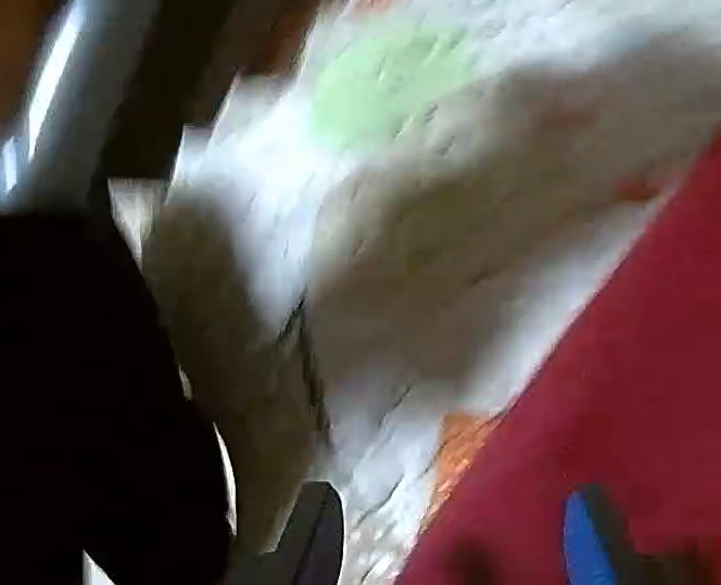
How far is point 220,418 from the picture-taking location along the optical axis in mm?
237

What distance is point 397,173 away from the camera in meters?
0.26

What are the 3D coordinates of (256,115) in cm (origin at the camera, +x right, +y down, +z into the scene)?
(-5.0, -8.4, 31.0)

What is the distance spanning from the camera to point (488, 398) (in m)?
0.19

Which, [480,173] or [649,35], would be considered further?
[649,35]

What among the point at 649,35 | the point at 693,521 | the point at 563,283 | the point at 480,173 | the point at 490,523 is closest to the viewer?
the point at 693,521

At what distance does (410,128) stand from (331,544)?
0.19 metres

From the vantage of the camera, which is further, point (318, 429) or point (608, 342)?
point (318, 429)

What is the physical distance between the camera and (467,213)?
23.4 cm

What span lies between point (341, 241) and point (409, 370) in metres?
0.06

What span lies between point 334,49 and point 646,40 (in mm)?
147

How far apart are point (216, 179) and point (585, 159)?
162mm

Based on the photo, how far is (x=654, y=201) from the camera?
0.710 ft

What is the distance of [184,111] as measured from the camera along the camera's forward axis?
0.12 metres

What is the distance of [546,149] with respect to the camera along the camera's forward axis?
0.24 metres

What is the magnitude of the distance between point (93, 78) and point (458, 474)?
13.5 cm

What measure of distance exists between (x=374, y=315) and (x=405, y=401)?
0.03m

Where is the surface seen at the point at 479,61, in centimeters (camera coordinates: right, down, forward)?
(5.0, -10.3, 28.2)

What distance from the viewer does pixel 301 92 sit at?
30.3 cm

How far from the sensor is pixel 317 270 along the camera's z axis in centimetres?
24.5

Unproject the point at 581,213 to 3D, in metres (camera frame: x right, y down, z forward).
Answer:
(0.075, -0.028, 0.221)

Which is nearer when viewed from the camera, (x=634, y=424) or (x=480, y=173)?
(x=634, y=424)

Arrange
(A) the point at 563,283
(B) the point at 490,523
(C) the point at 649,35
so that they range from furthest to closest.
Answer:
(C) the point at 649,35
(A) the point at 563,283
(B) the point at 490,523
